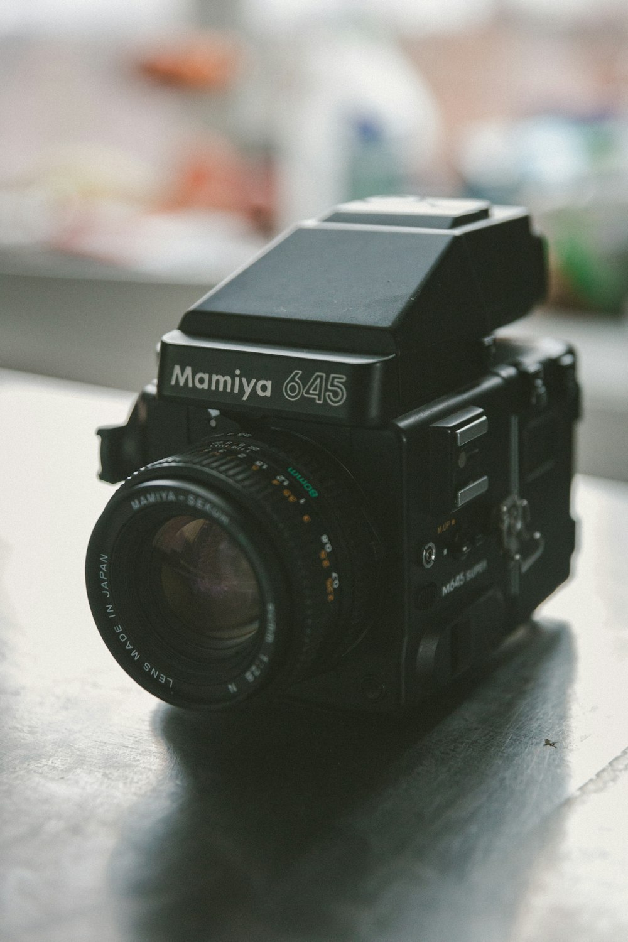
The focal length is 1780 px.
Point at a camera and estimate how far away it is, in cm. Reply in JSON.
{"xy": [343, 468], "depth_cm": 49.1}
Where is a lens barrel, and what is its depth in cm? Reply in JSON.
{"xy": [233, 571], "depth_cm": 49.3}
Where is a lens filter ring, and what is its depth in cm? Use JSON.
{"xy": [184, 593], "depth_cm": 50.2}
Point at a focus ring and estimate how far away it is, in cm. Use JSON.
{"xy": [282, 527], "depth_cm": 46.6}
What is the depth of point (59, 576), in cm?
62.6
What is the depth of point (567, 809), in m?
0.468
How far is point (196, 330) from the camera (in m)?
0.509
